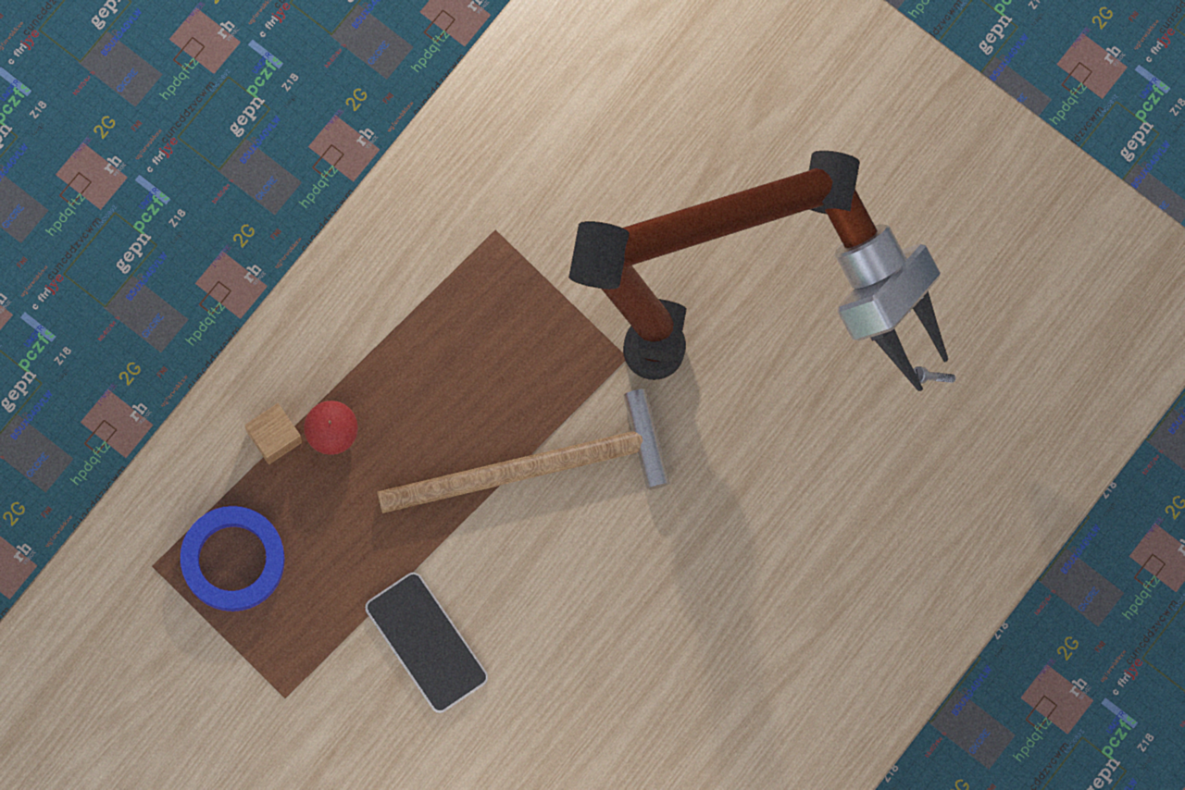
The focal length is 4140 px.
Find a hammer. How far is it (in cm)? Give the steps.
Location: (547, 462)
Edges: (381, 505), (657, 436)
Span in the image = sqrt((657 - 381)^2 + (505 - 436)^2) = 284 px
True span: about 31.7 cm
Depth = focal length * true span / span in the image = 4140 * 31.7 / 284 = 462.1 cm
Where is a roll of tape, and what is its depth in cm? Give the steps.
Location: (219, 523)
Edges: (232, 506), (232, 611)
Span in the image = 611 - 506 = 105 px
True span: about 11.6 cm
Depth = focal length * true span / span in the image = 4140 * 11.6 / 105 = 457.4 cm
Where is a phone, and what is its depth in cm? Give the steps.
Location: (426, 642)
Edges: (389, 587), (464, 697)
Span in the image = sqrt((464 - 389)^2 + (697 - 587)^2) = 133 px
True span: about 14.8 cm
Depth = focal length * true span / span in the image = 4140 * 14.8 / 133 = 460.7 cm
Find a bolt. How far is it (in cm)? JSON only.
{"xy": [932, 376], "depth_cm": 451.1}
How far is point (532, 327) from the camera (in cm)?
465.7
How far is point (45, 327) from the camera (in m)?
5.315
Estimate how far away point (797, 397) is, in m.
4.653
